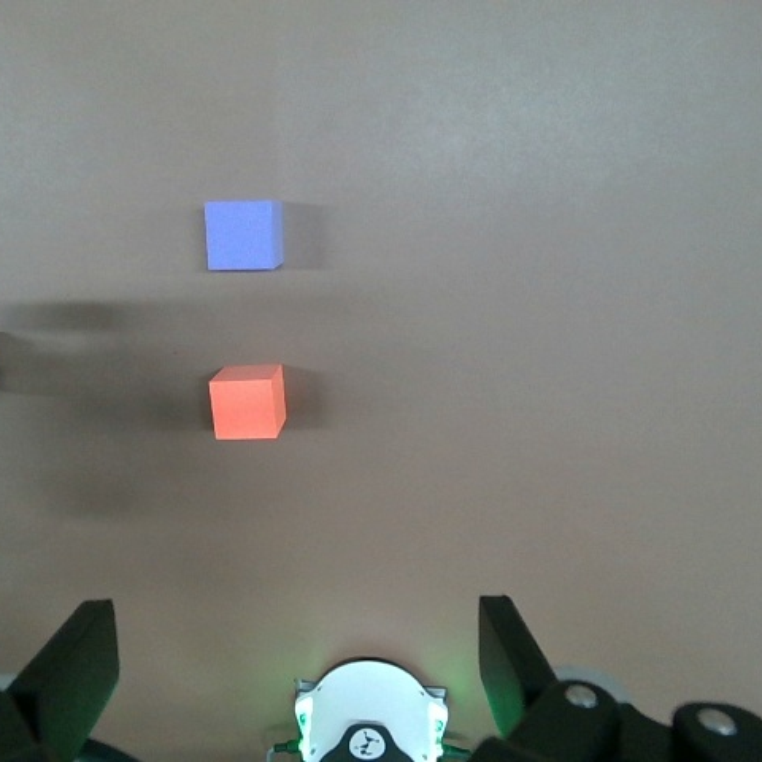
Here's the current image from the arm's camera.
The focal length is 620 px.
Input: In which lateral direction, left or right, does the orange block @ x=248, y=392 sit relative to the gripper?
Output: Left.
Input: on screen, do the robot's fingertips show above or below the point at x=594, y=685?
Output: Above.
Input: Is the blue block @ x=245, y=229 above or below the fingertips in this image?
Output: Above.
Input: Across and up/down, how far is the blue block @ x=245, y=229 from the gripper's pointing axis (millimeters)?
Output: Left 69 mm, up 151 mm.
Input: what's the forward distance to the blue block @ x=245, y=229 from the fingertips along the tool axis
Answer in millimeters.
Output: 404 mm.
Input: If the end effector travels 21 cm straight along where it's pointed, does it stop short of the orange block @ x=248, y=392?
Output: Yes.
